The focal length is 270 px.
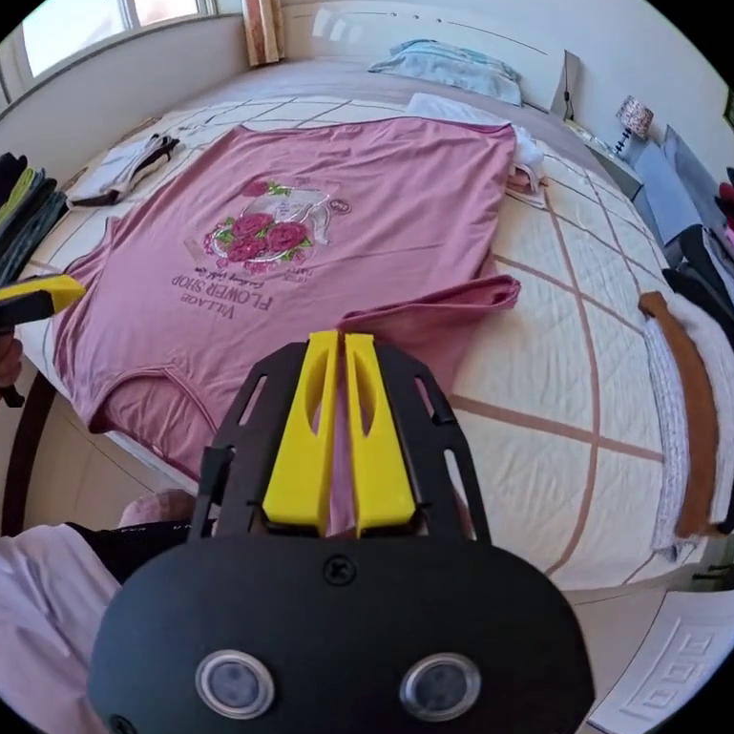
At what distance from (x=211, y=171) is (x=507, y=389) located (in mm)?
746

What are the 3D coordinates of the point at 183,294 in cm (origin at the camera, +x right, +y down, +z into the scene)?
(-25.8, -10.5, 31.6)

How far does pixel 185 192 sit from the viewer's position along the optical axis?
42.7cm

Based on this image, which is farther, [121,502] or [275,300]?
[121,502]

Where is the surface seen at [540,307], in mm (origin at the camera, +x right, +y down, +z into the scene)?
(265, -90, 357)

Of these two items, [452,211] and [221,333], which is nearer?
[221,333]

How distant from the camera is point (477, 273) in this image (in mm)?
359

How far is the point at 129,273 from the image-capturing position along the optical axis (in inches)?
12.84

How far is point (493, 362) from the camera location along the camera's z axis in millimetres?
313

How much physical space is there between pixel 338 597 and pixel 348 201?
0.504 m

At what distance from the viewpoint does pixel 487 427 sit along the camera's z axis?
283 mm

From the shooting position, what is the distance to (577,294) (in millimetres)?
383

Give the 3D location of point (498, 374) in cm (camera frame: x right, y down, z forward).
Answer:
(16.2, 0.9, 30.7)

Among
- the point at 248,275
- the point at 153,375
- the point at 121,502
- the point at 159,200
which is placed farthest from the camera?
the point at 121,502

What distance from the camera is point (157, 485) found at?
34.38 inches

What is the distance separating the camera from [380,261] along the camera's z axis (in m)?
0.362

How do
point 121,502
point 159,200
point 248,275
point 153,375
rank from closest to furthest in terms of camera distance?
point 153,375
point 248,275
point 159,200
point 121,502

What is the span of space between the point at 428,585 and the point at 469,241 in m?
0.444

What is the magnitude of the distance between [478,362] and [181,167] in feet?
2.746

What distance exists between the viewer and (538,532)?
0.247m

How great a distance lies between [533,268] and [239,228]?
0.492 m

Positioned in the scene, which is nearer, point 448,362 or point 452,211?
point 448,362

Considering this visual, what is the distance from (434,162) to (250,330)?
0.477 m
